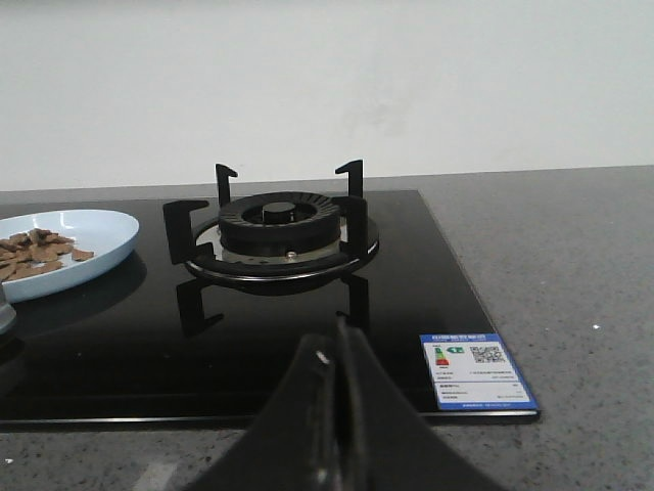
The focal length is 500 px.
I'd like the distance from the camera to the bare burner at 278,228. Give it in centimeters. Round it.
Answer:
41 cm.
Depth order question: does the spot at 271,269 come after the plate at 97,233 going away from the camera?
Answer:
No.
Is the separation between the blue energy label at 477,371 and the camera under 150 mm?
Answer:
No.
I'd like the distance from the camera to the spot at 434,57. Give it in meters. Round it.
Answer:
0.67 m.
